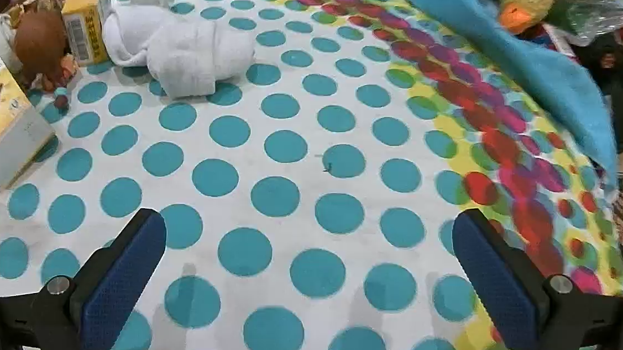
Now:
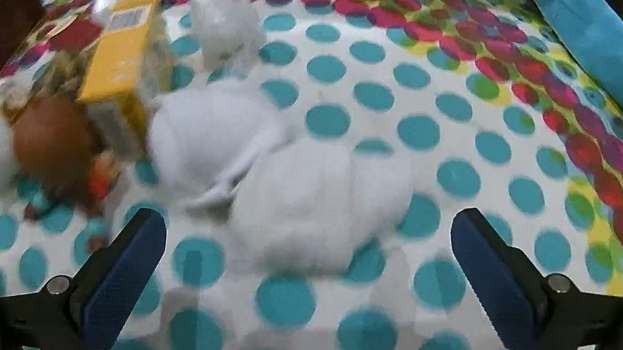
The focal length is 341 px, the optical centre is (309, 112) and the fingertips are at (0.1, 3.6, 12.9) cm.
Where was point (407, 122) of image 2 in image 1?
[263, 34]
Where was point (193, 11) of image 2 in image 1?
out of view
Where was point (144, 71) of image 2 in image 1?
[99, 2]
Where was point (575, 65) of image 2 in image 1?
[413, 8]
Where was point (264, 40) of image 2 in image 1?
[173, 1]
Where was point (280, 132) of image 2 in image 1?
[176, 23]
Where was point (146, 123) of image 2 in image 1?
[100, 27]
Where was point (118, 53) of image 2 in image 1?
out of view
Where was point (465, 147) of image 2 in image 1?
[303, 44]
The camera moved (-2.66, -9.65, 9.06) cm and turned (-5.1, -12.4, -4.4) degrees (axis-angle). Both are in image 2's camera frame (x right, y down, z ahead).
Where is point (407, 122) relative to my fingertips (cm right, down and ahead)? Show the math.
Match in image 1: (263, 34)
Lens distortion: small
With the camera's turn undone = (263, 34) rotated by (5.1, 12.4, 4.4) degrees = (344, 1)
Shift in y = 1 - 122 = -121 px
Pixels from centre = 1 - 112 = -111 px
Depth = (focal length * move down - pixels from centre * move ahead) / shift = (341 * (-9.65) - (-111) * 9.06) / (-121) = (-3290.65 - (-1005.66)) / (-121) = -2284.99 / (-121) = 18.9 cm
Right of the camera = (x - centre x) * depth / focal length = (407 - 309) * 18.9 / 341 = 5.4 cm
Down from the camera = (y - centre y) * depth / focal length = (122 - 112) * 18.9 / 341 = 0.6 cm
From the fingertips = (right, down, depth) - fingertips = (5.4, 0.6, 18.9) - (0.1, 3.6, 12.9) = (5.3, -3.0, 6.0) cm
Between the fingers? no
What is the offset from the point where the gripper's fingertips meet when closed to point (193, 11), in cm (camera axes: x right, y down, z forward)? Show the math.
Match in image 1: out of view, so can't triangulate
Estimated depth: about 19.0 cm
Right of the camera: about -7.0 cm
Down from the camera: about -6.1 cm
From the fingertips = (right, down, depth) - fingertips = (-7.0, -6.1, 19.0) - (0.1, 3.6, 12.9) = (-7.1, -9.7, 6.1) cm
Between the fingers? no
